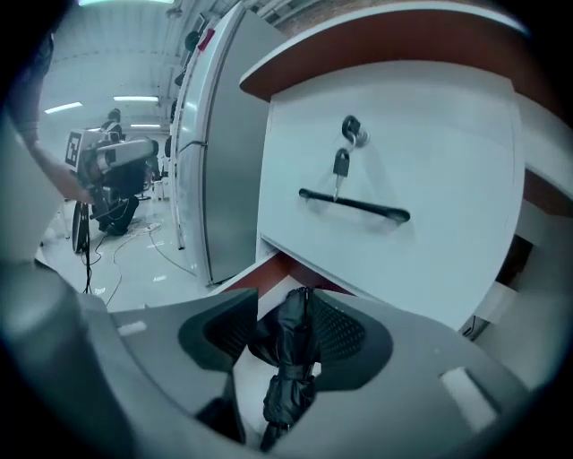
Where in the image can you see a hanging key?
[340,163]

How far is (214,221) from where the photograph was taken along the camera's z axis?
0.54m

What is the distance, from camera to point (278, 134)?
0.686ft

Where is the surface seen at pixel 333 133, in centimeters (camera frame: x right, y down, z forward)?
(5.9, -11.8, 14.4)

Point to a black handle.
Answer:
[354,205]

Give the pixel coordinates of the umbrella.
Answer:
(289,368)

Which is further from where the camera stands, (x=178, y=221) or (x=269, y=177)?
(x=178, y=221)

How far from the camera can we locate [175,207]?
0.80 metres

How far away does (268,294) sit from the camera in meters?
0.31

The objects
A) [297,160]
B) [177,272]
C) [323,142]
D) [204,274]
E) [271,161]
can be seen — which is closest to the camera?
[323,142]

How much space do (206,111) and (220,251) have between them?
586 mm

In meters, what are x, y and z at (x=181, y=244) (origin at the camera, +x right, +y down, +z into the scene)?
(-0.804, 0.128, 0.888)

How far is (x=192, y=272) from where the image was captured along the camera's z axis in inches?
27.56

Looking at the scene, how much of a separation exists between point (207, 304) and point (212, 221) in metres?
0.54

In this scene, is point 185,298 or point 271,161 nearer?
point 271,161

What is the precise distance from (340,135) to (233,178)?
502mm

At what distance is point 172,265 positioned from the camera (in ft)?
2.43

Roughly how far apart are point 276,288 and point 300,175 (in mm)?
268

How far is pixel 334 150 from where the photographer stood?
14.7 centimetres

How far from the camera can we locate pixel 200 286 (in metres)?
0.61
